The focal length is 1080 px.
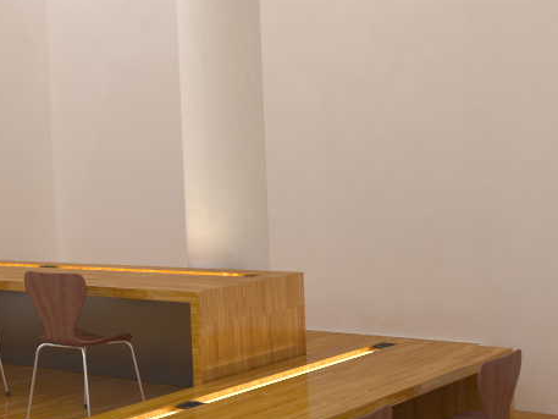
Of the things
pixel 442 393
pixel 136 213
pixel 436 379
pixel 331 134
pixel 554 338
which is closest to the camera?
pixel 436 379

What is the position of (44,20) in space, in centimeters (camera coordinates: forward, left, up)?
(856, 188, 152)

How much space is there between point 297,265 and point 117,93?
80.1 inches

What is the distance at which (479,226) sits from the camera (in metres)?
6.48

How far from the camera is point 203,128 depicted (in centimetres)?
541

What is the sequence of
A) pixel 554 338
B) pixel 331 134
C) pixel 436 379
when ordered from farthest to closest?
pixel 331 134 > pixel 554 338 > pixel 436 379

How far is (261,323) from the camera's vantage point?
481 cm

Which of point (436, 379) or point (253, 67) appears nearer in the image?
point (436, 379)

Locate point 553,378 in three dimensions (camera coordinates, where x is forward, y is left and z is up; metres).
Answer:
(6.27, -1.55, -0.96)

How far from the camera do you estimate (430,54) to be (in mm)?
6591

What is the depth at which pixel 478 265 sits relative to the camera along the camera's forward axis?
6496 mm

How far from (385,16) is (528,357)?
2226 millimetres

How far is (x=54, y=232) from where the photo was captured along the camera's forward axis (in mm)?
8630

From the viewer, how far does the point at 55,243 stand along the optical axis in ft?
28.4

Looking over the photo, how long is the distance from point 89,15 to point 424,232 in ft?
10.7

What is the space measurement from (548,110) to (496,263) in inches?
36.8

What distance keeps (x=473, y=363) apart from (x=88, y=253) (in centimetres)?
439

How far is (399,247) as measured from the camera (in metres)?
6.80

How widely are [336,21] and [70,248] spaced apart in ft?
9.82

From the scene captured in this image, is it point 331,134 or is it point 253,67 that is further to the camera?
point 331,134

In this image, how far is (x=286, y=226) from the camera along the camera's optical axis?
730cm

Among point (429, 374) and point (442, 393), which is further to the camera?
point (442, 393)

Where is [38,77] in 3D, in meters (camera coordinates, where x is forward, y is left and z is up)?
(8.51, 1.91, 1.05)
